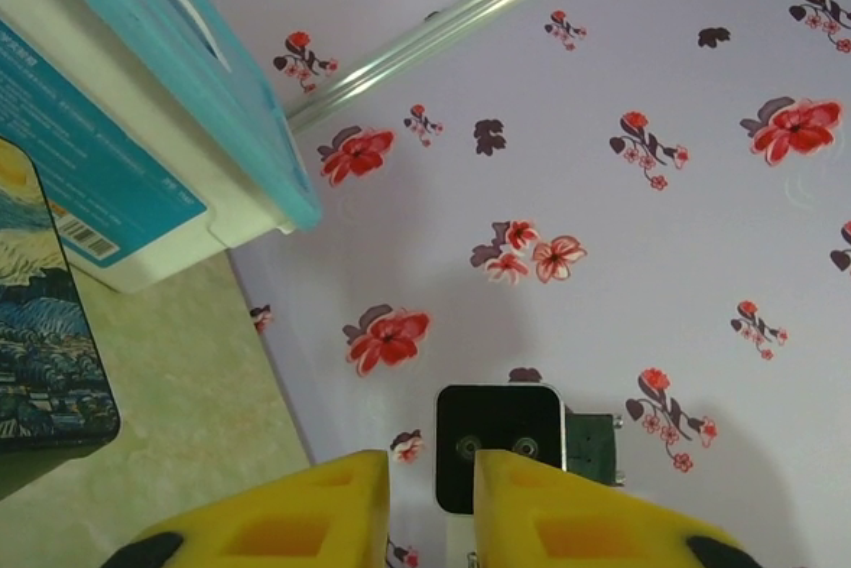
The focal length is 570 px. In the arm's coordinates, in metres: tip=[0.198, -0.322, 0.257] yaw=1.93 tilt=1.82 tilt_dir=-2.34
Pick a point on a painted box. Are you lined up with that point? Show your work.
Painted box: pixel (38, 399)
Spot straight below the gripper: below the picture
Gap right in the picture: about -0.059 m
Gap up in the picture: about 0.132 m
Picture right, in the arm's axes = (cos(yaw), sin(yaw)) = (cos(1.93), sin(1.93)) = (-0.352, 0.936)
Picture up, in the arm's axes = (-sin(yaw), cos(yaw)) = (-0.936, -0.352)
Move = gap right * picture right + gap up * picture up = -0.059 * (-0.352, 0.936) + 0.132 * (-0.936, -0.352) = (-0.103, -0.102) m
Target = tip + move = (0.198, -0.322) + (-0.103, -0.102) = (0.095, -0.424) m
Length of the move = sqrt((-0.103)^2 + (-0.102)^2) = 0.145 m
Lined up (within 0.02 m)? 0.145 >= 0.02, so no
